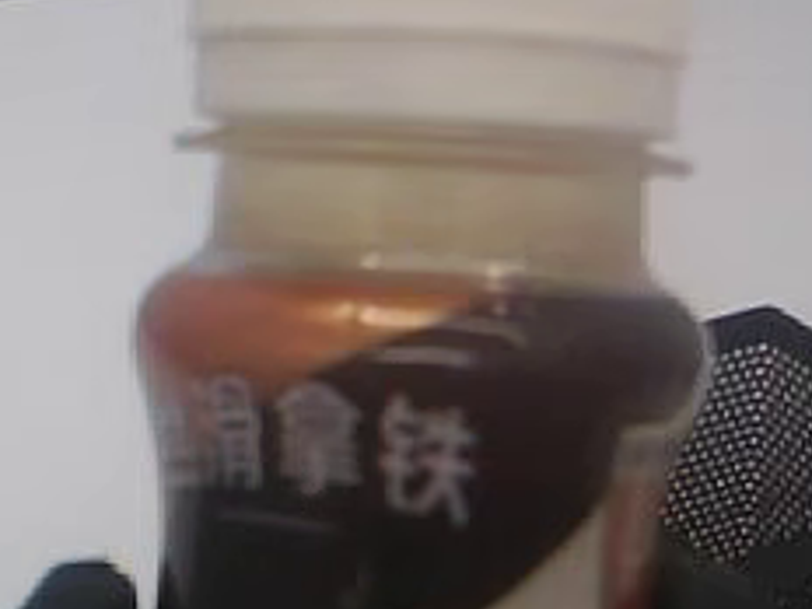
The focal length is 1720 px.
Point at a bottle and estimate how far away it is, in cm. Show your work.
Location: (421, 365)
Edges: (163, 475), (663, 486)
Apparent size = sqrt((663 - 163)^2 + (486 - 475)^2) = 500 px
Real size: about 2.9 cm
Distance = focal length * real size / apparent size = 1720 * 2.9 / 500 = 10.0 cm
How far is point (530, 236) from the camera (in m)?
0.096
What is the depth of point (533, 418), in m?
0.092
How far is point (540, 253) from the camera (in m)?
0.096
